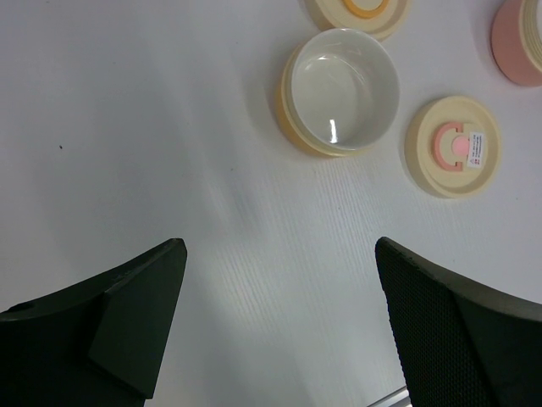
deeper of point column 58, row 367 and point column 35, row 23: point column 35, row 23
point column 404, row 317/point column 486, row 351 farther from lens: point column 404, row 317
point column 486, row 351 → point column 58, row 367 length (centimetres): 8.9
point column 489, row 348 distance from point column 92, row 152 (centimetres): 31.4
point column 114, row 340 distance from point column 404, row 317 (centimetres): 9.3
measured depth of point column 114, row 340 (centimetres): 8.8
point column 489, row 348 observed depth (centimetres): 6.8
point column 92, row 152 distance to camera (centimetres): 29.2
